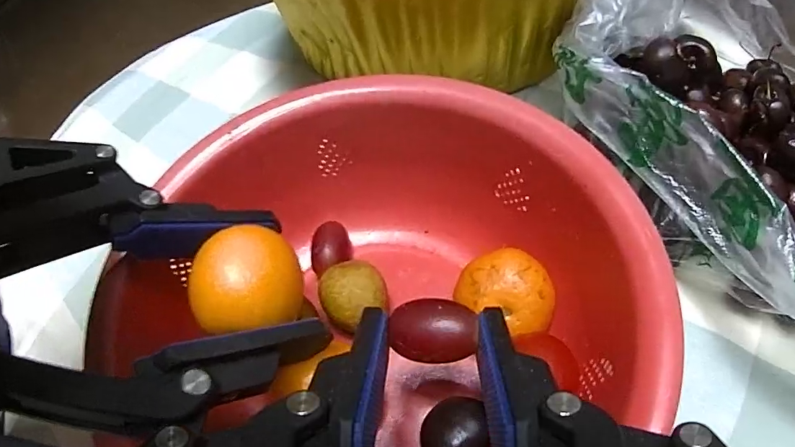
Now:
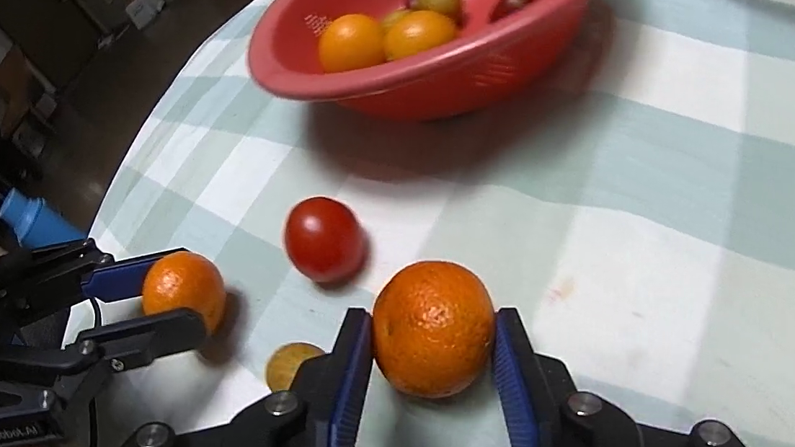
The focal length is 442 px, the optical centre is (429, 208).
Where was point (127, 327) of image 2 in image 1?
moved
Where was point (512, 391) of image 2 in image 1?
on the gripper
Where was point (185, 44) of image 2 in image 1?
out of view
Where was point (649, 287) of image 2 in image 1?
out of view
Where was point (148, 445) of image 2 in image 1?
on the gripper
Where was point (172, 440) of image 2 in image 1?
on the gripper
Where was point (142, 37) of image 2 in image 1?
out of view
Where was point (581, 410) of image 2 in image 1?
on the gripper
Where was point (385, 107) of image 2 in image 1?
out of view
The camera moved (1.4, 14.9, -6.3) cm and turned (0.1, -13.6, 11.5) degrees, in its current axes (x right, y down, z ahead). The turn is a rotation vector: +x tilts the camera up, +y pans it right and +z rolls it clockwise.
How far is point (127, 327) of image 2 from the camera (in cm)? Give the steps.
In image 1: it moved, so can't triangulate
Depth ≈ 13.3 cm
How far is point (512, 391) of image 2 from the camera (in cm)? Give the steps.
In image 1: it moves with the camera, so can't triangulate
Depth ≈ 9.4 cm
